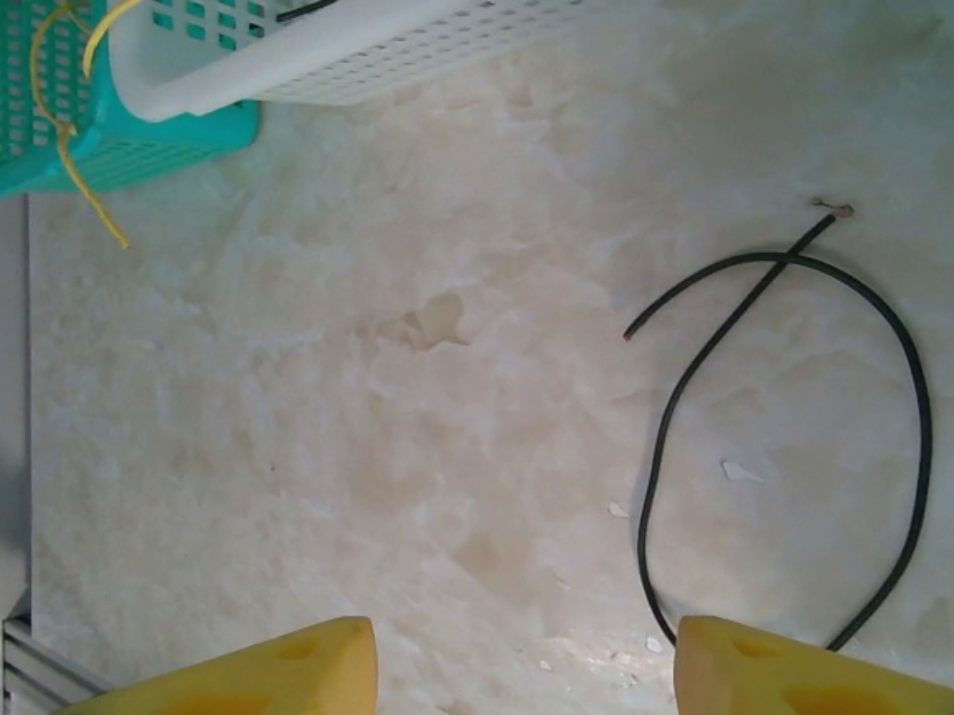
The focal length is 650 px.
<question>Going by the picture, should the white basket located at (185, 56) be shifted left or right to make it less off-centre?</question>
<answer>right</answer>
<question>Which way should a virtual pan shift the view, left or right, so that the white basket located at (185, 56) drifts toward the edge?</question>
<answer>right</answer>
